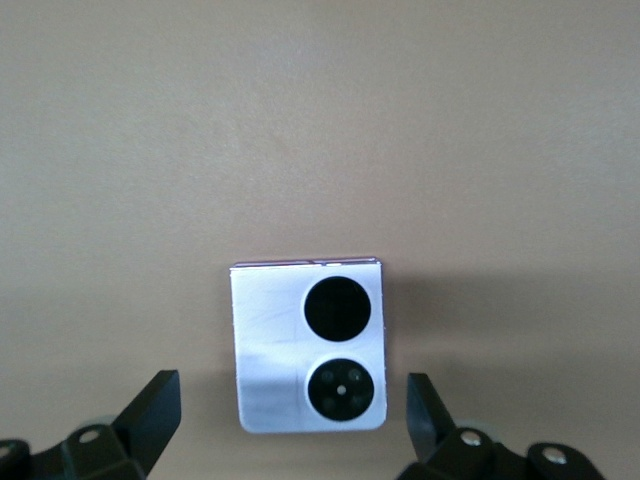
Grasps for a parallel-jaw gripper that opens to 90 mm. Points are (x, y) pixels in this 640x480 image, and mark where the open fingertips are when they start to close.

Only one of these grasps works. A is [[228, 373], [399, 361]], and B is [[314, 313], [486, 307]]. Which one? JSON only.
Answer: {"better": "A", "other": "finger_hits_object"}

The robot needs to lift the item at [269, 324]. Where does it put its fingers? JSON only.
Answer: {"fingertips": [[225, 341], [399, 335]]}

